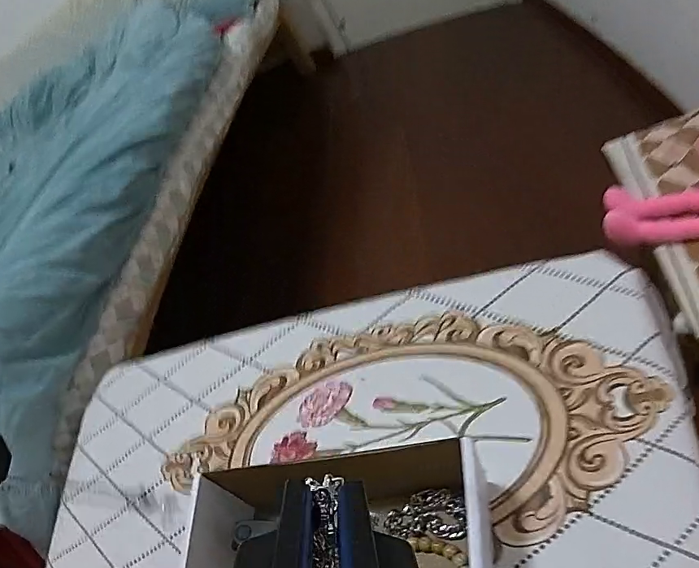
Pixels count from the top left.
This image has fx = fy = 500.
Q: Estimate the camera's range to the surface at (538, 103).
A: Around 53.9 in.
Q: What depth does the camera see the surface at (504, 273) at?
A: 16.0 in or so.
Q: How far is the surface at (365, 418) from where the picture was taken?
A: It's about 14.4 in away.
